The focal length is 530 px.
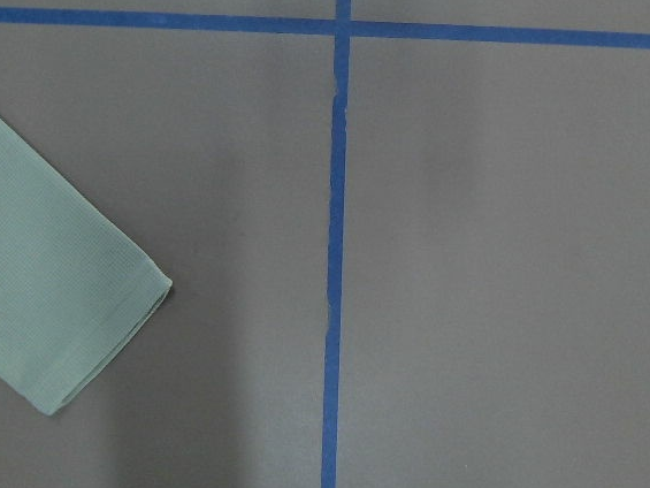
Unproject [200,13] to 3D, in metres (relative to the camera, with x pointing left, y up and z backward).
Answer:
(0.081, 0.152, -0.354)

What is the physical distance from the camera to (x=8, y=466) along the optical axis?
358 mm

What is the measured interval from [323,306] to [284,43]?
17.7 cm

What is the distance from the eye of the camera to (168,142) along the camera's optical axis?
35.6 centimetres

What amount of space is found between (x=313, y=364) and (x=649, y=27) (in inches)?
12.77

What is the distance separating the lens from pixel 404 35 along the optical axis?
356mm

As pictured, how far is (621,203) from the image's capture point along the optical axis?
36.0 cm

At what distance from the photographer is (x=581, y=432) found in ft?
1.191

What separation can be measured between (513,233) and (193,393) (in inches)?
9.53

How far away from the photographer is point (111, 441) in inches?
14.13

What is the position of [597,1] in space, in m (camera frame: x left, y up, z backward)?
(-0.185, 0.164, -0.357)

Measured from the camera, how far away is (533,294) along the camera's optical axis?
361mm

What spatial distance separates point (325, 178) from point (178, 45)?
5.10 inches

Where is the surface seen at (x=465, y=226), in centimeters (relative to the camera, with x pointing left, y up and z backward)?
(-9.5, 1.2, -35.9)

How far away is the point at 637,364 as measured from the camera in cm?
36.3

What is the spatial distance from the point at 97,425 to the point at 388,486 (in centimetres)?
20.1

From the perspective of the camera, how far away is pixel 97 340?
0.357m

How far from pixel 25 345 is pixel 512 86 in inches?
14.49
